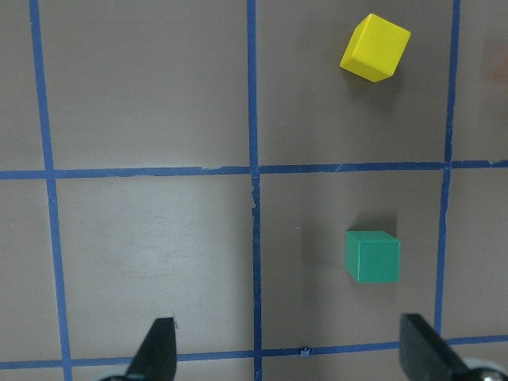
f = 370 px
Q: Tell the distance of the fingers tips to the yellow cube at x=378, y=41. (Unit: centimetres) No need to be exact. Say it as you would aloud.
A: Thirty-three centimetres.
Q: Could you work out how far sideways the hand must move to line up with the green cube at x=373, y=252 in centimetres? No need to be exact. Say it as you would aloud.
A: Right: twelve centimetres.
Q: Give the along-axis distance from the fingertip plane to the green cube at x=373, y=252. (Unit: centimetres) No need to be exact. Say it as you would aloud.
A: Twenty-six centimetres.
